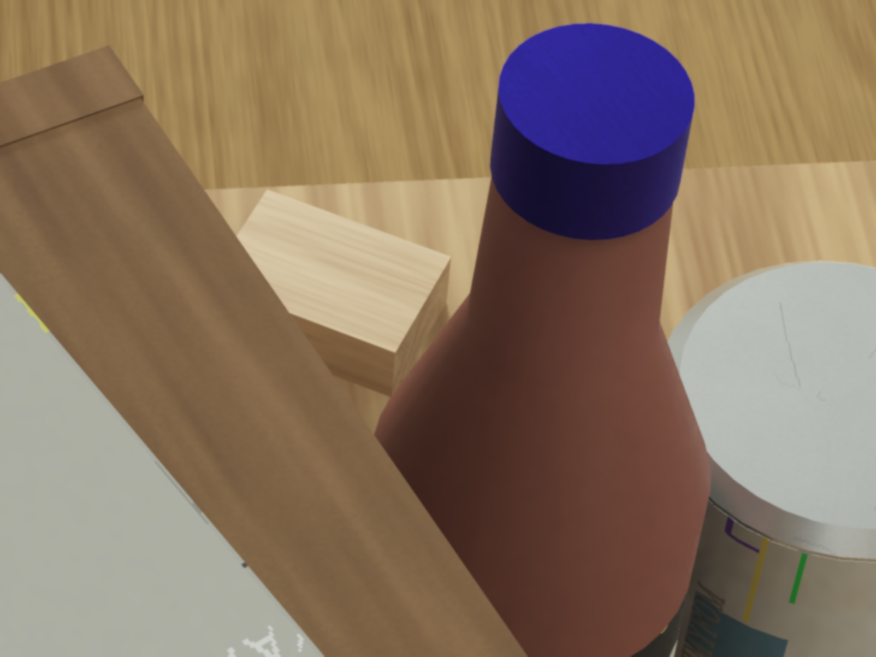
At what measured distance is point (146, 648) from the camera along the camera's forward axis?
0.356m

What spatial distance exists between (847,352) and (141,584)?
0.250 m

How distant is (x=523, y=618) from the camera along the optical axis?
50.8 centimetres

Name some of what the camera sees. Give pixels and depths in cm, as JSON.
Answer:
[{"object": "bottle", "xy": [568, 360], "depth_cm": 47.7}]

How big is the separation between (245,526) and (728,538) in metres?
0.181

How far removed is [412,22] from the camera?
1.716 m

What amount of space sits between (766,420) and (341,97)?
1120 mm

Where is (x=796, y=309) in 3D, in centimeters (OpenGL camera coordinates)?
(7.1, 0.4, -58.8)

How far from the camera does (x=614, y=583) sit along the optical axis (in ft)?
1.657

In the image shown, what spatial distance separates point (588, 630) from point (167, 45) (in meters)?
1.211

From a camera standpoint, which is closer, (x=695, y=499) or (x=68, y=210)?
(x=68, y=210)

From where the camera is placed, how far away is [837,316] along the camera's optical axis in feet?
1.927

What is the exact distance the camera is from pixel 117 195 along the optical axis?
1.445 ft

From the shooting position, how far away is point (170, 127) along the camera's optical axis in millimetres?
1650

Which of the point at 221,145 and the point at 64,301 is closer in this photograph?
the point at 64,301

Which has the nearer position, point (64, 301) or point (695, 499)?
point (64, 301)

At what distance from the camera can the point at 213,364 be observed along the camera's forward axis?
1.381 ft

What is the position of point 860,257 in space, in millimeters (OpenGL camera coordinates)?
(106, 18, -747)
